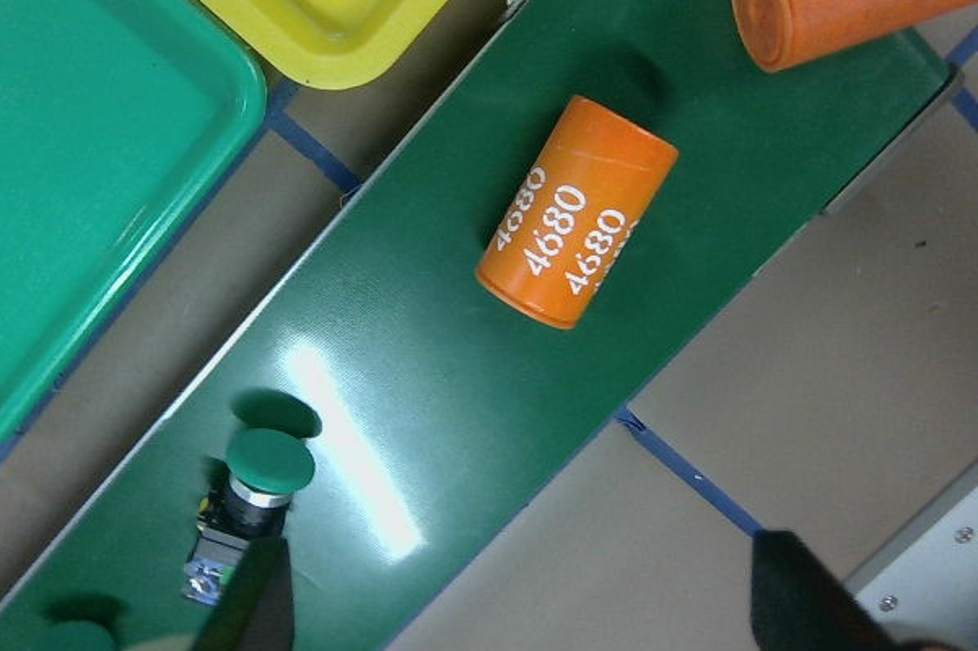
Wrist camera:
Input: If you stood behind the lens, would the orange plastic cylinder near 596,176 be on your right compared to the green button near 270,461?
Output: yes
Input: Poking the orange plastic cylinder near 596,176 so it drifts toward the green button near 270,461: left or right side, as the camera sees it?
Output: right
Input: If a waterline drawn on the image rose steadily from its bottom edge, which of the green button near 270,461 or the orange plastic cylinder near 596,176 would it reach last?
Output: the orange plastic cylinder
